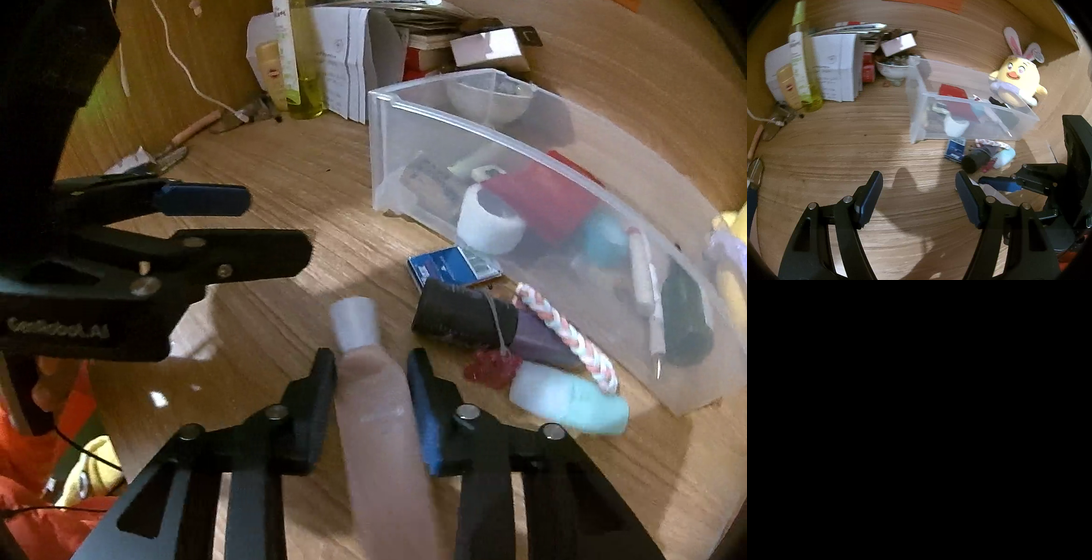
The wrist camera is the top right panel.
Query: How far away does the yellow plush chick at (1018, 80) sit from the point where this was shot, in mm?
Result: 280 mm
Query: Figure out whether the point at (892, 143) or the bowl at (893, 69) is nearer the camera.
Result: the point at (892, 143)
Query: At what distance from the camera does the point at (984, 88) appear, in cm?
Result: 30.3 cm
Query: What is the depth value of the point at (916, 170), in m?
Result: 0.163 m
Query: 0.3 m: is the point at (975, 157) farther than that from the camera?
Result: no
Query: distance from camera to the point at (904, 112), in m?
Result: 0.230 m
